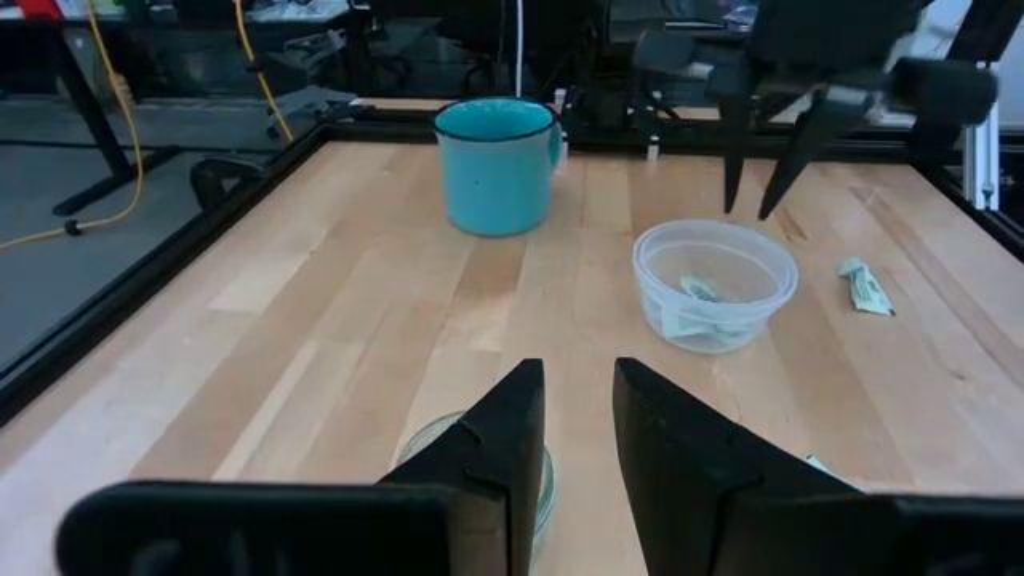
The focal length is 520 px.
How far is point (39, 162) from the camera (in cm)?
263.1
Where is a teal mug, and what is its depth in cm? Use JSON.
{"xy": [492, 175], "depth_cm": 43.5}
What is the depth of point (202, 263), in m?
0.449
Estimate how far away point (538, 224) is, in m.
0.494
